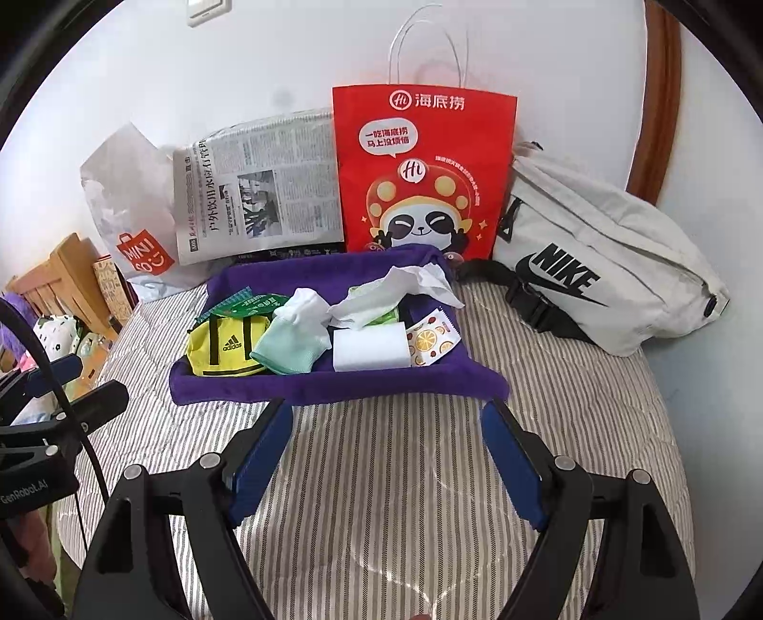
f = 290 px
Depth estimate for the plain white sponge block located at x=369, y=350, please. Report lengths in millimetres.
That's 305 mm.
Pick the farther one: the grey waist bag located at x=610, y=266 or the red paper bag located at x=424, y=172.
It's the red paper bag.
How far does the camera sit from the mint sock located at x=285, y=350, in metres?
Depth: 0.304 m.
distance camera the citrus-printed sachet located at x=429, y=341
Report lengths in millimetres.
Close to 327 mm.
